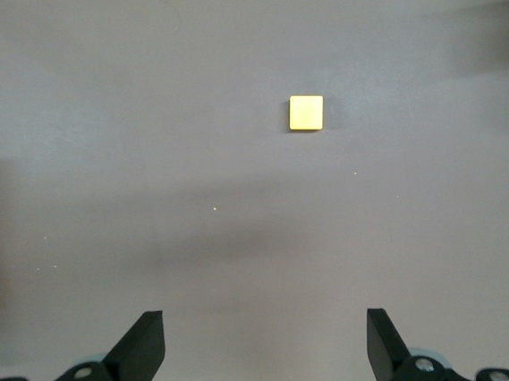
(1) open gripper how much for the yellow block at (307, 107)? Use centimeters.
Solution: 4.9 centimeters.
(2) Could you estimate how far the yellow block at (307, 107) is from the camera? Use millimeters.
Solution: 522 millimeters.
